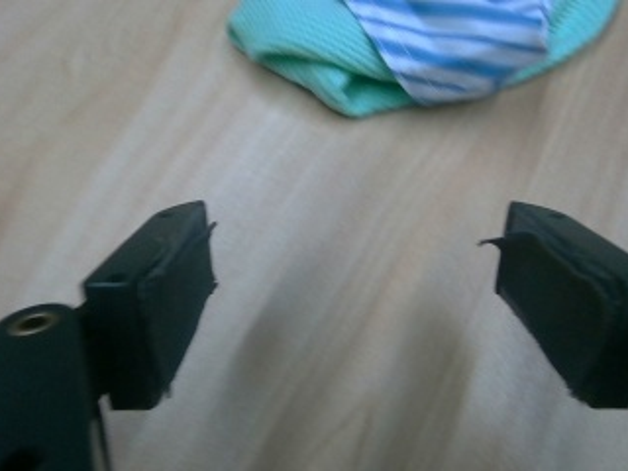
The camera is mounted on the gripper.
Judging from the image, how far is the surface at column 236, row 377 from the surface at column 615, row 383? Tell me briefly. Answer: 3.3 in or so.
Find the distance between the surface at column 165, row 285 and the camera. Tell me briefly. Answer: Depth: 2.9 in.
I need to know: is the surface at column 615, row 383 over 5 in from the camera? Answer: no
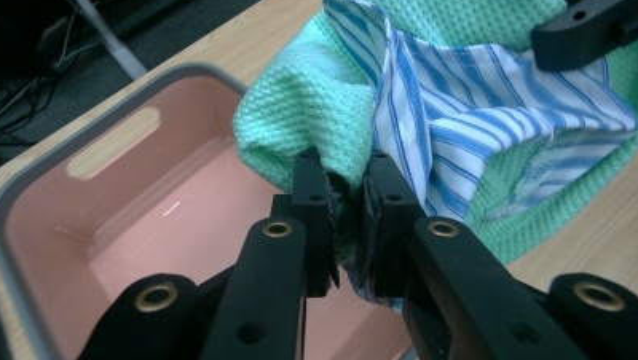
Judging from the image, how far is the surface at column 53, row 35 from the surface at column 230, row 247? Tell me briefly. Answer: 76.7 in or so.
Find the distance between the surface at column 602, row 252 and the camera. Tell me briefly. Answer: Depth: 10.0 in.
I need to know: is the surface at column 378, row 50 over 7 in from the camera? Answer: no
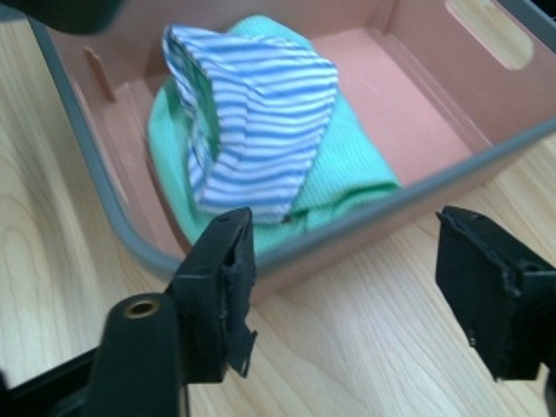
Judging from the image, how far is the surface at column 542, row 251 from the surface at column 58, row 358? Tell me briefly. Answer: 11.6 in or so.
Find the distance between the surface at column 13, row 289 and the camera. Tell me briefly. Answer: Depth: 8.0 in.
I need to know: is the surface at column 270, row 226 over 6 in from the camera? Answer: yes
